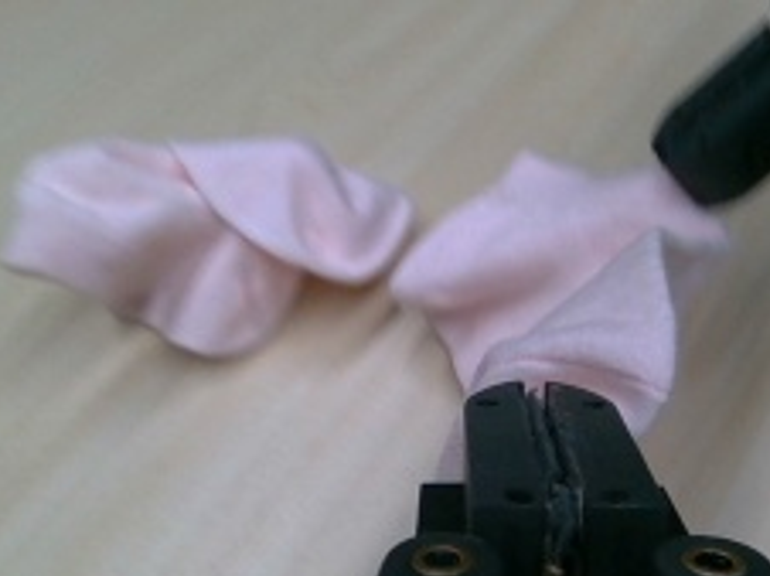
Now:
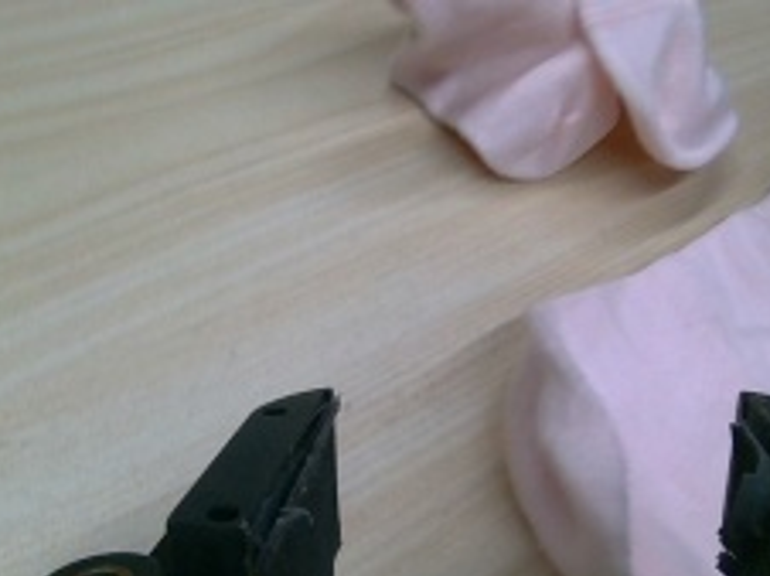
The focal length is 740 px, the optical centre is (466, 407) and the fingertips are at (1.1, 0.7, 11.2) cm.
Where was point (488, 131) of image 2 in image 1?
[191, 331]
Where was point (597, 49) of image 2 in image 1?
[240, 230]
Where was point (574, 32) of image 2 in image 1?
[218, 222]
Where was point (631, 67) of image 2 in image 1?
[270, 232]
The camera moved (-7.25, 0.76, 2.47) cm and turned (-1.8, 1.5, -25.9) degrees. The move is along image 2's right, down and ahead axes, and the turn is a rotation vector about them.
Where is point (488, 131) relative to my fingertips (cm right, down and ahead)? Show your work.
Same point in image 1: (191, 331)
Lens distortion: small
Corrected for the turn = (191, 331) rotated by (1.8, -1.5, 25.9) degrees = (235, 189)
Shift in x = 235 - 488 = -253 px
Pixels from centre = 235 - 466 = -231 px
Depth = (focal length * move right - pixels from centre * move ahead) / shift = (740 * (-7.25) - (-231) * 2.47) / (-253) = (-5365 - (-570.57)) / (-253) = -4794.43 / (-253) = 19.0 cm
Right of the camera = (x - centre x) * depth / focal length = (488 - 466) * 19.0 / 740 = 0.6 cm
Down from the camera = (y - centre y) * depth / focal length = (131 - 407) * 19.0 / 740 = -7.1 cm
From the fingertips = (right, down, depth) - fingertips = (0.6, -7.1, 19.0) - (1.1, 0.7, 11.2) = (-0.5, -7.8, 7.8) cm
If I closed now, would that point be between the fingertips? no
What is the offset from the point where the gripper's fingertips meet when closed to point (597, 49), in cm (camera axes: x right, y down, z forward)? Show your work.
Same point in image 1: (240, 230)
Lens distortion: small
Corrected for the turn = (240, 230) rotated by (1.8, -1.5, 25.9) degrees = (324, 118)
Shift in x = 324 - 597 = -273 px
Pixels from centre = 324 - 466 = -142 px
Depth = (focal length * move right - pixels from centre * move ahead) / shift = (740 * (-7.25) - (-142) * 2.47) / (-273) = (-5365 - (-350.74)) / (-273) = -5014.26 / (-273) = 18.4 cm
Right of the camera = (x - centre x) * depth / focal length = (597 - 466) * 18.4 / 740 = 3.3 cm
Down from the camera = (y - centre y) * depth / focal length = (49 - 407) * 18.4 / 740 = -8.9 cm
From the fingertips = (right, down, depth) - fingertips = (3.3, -8.9, 18.4) - (1.1, 0.7, 11.2) = (2.2, -9.6, 7.2) cm
If I closed now, would that point be between the fingertips? no
